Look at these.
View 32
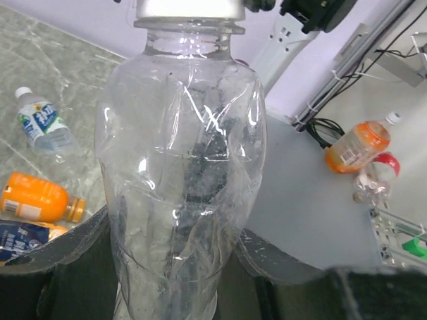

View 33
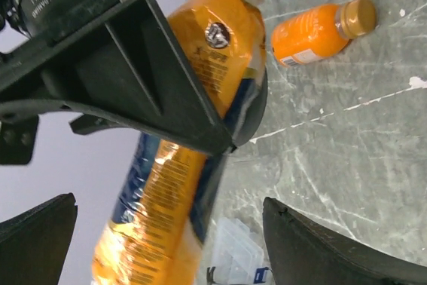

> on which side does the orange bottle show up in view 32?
Left.
